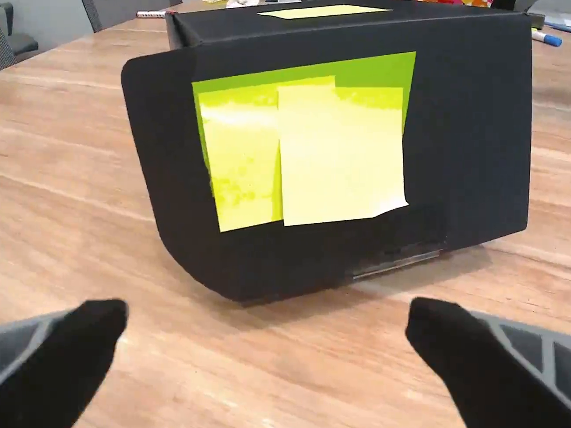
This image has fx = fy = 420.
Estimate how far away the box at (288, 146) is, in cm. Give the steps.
True size: about 25.9 cm
Endpoints: (141, 167), (531, 114)
Apparent size = sqrt((531 - 141)^2 + (167 - 114)^2) = 394 px
Depth = focal length * true size / apparent size = 420 * 25.9 / 394 = 27.6 cm
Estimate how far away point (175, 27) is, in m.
0.343
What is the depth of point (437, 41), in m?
0.246
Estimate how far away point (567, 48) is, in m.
0.823
